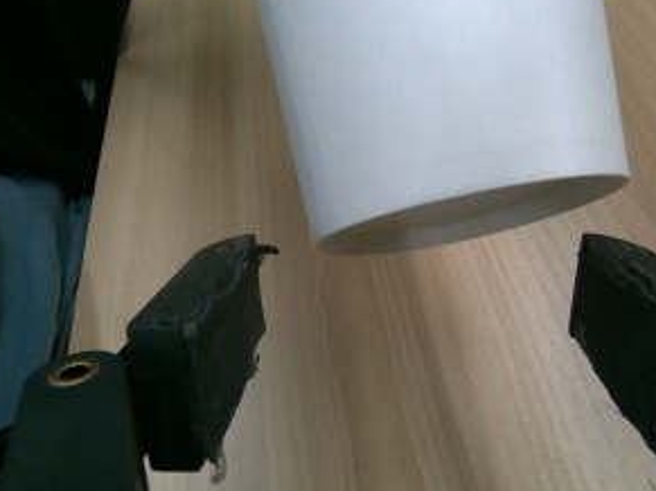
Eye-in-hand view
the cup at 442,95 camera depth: 3 in
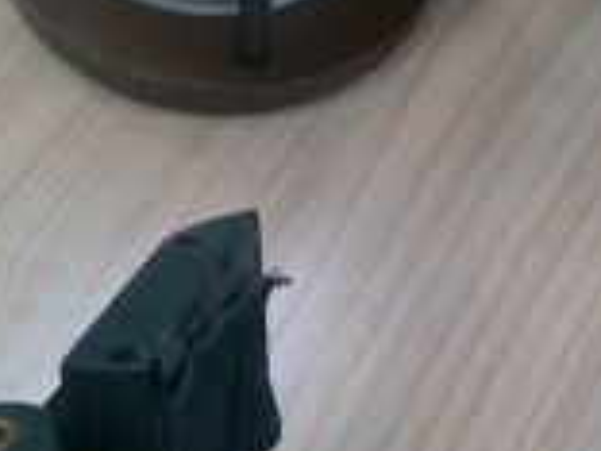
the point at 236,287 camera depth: 4 in
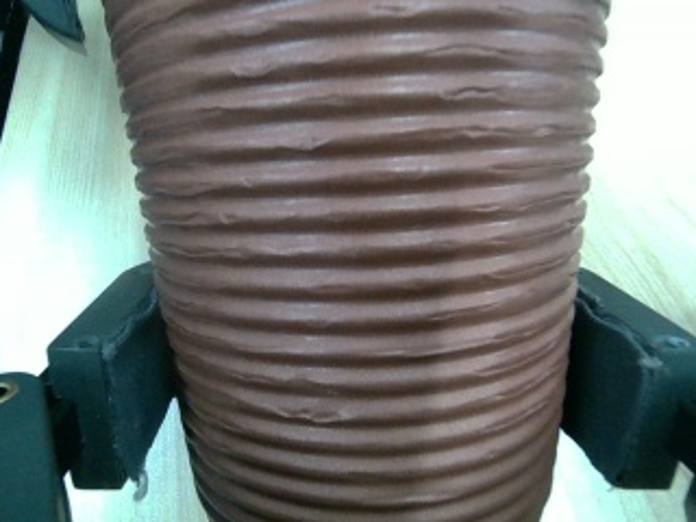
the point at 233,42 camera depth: 2 in
